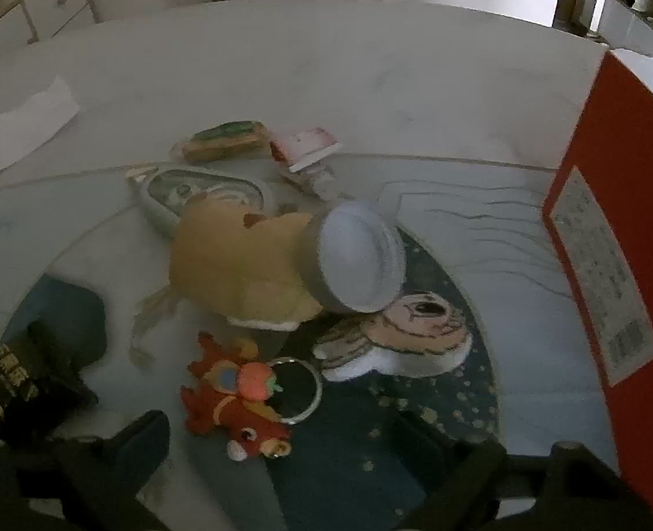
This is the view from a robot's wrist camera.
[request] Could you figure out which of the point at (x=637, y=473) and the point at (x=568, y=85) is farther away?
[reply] The point at (x=568, y=85)
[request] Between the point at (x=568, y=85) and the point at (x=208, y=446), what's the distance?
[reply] About 39.7 cm
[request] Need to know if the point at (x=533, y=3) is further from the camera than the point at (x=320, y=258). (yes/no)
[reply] Yes
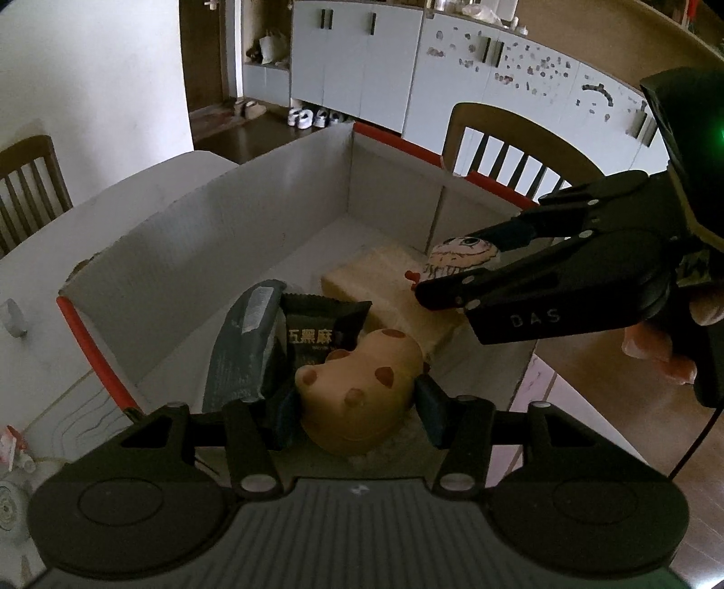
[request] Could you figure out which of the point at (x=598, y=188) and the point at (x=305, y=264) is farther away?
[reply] The point at (x=305, y=264)
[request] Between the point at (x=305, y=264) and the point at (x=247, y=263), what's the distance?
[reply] About 5.7 cm
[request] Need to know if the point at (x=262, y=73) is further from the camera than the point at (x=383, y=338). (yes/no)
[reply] Yes
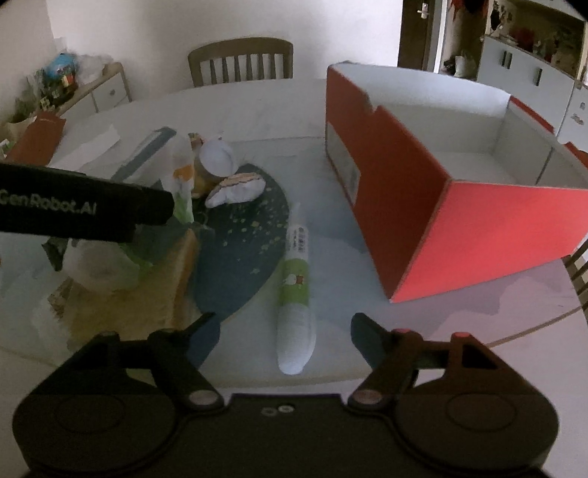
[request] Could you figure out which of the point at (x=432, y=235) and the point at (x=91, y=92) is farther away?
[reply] The point at (x=91, y=92)
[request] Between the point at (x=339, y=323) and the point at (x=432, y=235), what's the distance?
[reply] About 8.6 cm
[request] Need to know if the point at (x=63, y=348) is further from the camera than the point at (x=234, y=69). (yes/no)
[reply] No
